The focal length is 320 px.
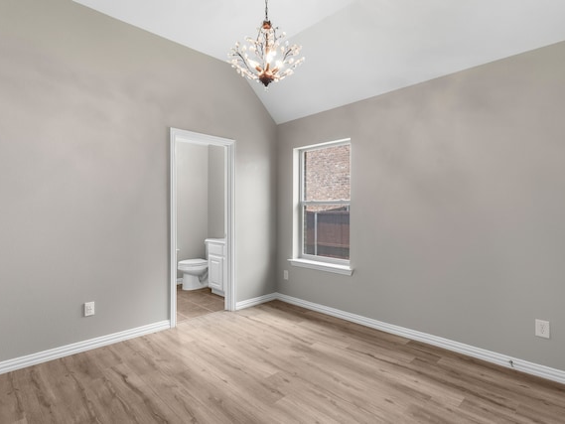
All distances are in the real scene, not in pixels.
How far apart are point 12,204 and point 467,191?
3816 mm

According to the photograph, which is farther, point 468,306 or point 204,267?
point 204,267

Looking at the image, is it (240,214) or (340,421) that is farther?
(240,214)

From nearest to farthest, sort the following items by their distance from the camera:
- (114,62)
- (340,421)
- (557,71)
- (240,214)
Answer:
(340,421)
(557,71)
(114,62)
(240,214)

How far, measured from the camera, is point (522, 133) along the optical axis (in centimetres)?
265

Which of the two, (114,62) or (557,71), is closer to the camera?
(557,71)

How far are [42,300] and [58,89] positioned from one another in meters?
1.80

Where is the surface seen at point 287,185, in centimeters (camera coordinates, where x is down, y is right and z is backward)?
(-37, 6, -448)

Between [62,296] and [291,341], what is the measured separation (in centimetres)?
213

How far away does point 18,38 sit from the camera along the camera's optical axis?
2.52 meters

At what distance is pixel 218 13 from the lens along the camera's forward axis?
2.98 metres

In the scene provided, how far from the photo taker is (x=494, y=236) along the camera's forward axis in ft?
9.18

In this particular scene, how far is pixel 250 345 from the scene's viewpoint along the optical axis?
10.1 feet

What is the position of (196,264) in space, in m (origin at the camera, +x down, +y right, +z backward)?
(0.84, -1.38, -5.11)

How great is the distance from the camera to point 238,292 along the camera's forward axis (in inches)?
164

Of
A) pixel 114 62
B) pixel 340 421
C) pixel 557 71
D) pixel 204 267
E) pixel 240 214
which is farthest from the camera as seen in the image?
pixel 204 267

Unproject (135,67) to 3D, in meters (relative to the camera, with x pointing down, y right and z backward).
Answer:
(-1.44, -1.47, -3.17)

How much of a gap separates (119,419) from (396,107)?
11.5 feet

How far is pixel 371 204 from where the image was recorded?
11.8 feet

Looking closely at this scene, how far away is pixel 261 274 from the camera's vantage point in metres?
4.45

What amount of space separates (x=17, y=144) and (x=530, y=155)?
4.09m

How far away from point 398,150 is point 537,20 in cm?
138

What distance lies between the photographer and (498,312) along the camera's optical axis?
2.78 meters
